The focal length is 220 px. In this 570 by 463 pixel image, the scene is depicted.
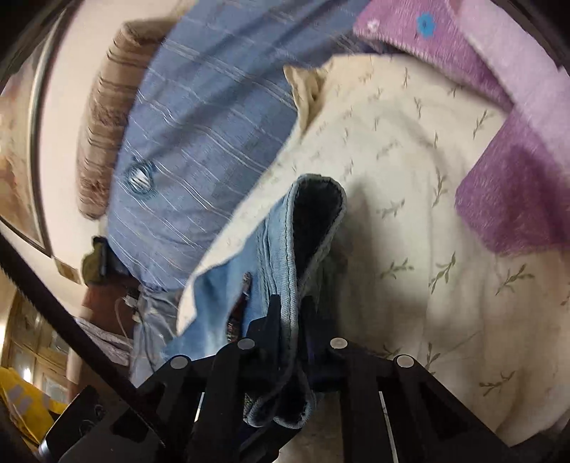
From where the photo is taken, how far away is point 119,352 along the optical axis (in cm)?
72.7

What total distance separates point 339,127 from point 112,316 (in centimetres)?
121.8

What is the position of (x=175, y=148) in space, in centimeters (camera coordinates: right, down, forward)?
(-25.7, -21.7, 42.1)

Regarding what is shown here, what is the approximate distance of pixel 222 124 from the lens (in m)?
0.375

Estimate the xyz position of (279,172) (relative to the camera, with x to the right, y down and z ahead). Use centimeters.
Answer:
(-1.4, -11.6, 34.8)

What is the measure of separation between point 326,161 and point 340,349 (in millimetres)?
216

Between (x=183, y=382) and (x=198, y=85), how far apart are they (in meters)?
0.468

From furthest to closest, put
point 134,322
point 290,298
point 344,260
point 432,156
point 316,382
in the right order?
point 134,322
point 344,260
point 432,156
point 290,298
point 316,382

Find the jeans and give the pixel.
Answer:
(281, 235)

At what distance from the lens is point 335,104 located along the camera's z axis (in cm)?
25.0

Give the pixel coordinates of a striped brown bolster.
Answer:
[103, 117]

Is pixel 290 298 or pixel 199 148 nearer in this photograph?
pixel 290 298

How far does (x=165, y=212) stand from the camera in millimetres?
541

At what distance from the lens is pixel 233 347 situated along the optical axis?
0.074 meters

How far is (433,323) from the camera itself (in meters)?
0.095

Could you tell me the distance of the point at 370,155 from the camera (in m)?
0.179

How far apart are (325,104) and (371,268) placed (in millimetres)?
252

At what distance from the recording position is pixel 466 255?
0.087 meters

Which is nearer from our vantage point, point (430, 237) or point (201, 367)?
point (201, 367)
